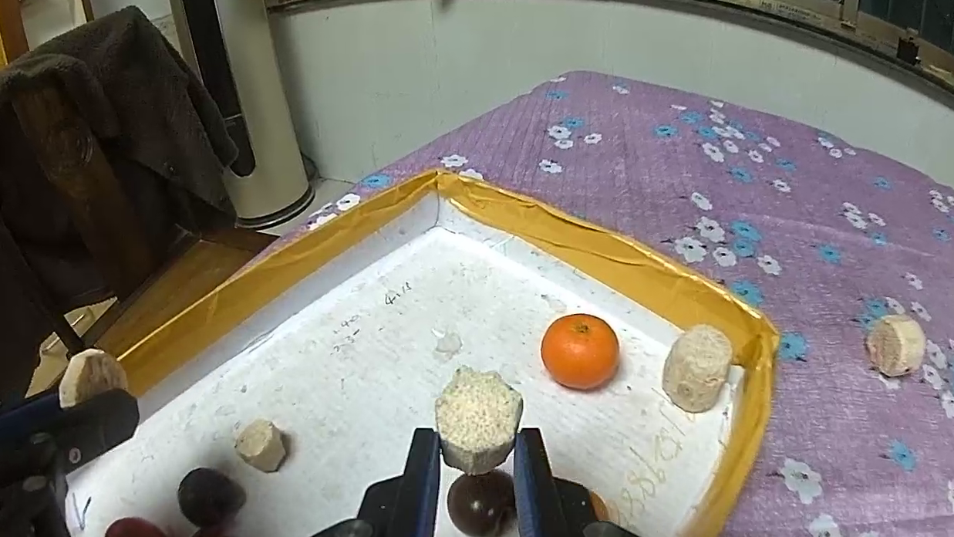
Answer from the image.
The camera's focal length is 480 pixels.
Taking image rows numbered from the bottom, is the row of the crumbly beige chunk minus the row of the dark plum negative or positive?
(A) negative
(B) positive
B
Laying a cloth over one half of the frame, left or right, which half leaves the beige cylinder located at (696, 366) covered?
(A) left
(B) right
B
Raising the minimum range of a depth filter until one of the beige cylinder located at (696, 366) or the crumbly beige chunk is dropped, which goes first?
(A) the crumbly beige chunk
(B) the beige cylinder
A
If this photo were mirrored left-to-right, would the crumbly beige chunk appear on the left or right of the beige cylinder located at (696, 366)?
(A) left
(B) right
B
